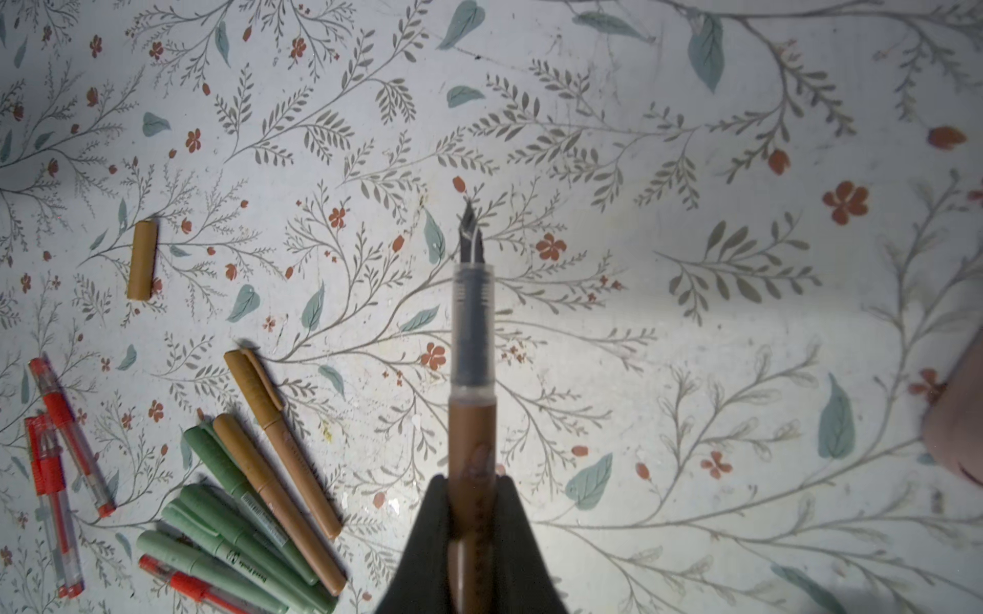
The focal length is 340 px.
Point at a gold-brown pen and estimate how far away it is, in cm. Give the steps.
Position in the image: (472, 474)
Edges: (449, 407), (496, 407)
Size in pixels = 496 - 449 = 47 px
Actual size ≈ 1.0 cm
Distance = focal length * actual size / size in pixels = 340 * 1.0 / 47 = 7.2 cm
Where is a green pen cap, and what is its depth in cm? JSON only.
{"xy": [172, 553], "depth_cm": 25.5}
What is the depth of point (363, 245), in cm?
22.1
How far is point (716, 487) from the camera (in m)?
0.17
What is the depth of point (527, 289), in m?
0.19
